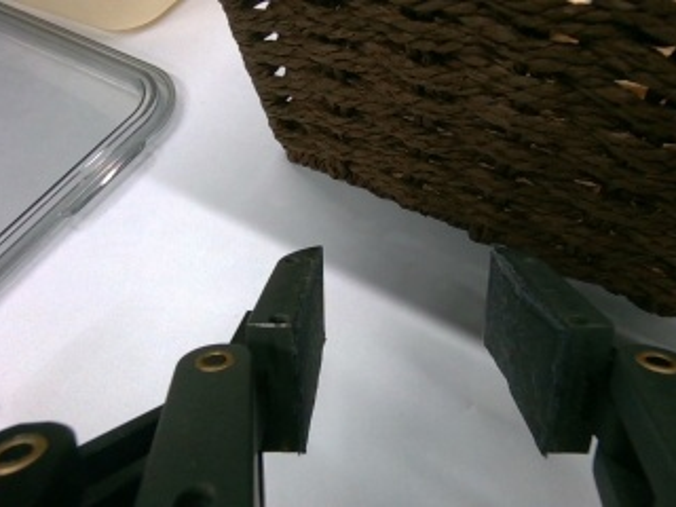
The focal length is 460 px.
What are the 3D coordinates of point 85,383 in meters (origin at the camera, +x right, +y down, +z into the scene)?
(-0.076, 0.039, 0.144)

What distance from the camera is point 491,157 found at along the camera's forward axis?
12.3 cm

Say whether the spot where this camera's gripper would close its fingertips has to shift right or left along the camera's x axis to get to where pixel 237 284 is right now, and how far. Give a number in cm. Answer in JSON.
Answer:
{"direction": "left", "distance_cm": 4.9}

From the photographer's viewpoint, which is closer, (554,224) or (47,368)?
(554,224)

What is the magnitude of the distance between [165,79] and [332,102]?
10.8 cm

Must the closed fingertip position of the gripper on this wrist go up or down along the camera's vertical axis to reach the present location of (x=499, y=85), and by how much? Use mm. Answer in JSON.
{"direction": "up", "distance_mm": 45}

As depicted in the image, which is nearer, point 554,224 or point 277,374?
point 277,374

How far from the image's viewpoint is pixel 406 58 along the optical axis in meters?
0.110

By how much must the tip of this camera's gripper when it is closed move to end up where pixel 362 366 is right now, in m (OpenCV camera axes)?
(-0.009, 0.027, 0.023)

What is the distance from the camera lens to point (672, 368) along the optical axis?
0.061 meters

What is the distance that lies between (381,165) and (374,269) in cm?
3.4

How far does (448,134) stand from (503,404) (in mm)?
76

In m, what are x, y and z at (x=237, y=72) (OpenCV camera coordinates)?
(-0.045, -0.082, 0.211)

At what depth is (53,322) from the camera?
156 mm

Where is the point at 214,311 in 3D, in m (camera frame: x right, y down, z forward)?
(-0.039, 0.019, 0.150)

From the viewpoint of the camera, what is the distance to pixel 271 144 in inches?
7.28

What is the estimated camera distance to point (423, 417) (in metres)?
0.125

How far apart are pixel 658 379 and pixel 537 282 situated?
0.083 ft

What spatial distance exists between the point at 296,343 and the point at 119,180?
14.4 centimetres

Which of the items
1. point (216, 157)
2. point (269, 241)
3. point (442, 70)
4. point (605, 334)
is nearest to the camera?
point (605, 334)

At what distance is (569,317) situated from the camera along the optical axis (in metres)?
0.068

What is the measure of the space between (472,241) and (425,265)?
18 millimetres

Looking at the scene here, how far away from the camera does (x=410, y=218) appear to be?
0.158 m

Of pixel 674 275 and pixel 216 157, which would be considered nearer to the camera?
pixel 674 275

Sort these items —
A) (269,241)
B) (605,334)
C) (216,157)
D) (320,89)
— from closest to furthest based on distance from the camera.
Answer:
1. (605,334)
2. (320,89)
3. (269,241)
4. (216,157)

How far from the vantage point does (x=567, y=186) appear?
114 mm

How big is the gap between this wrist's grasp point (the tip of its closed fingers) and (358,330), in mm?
35
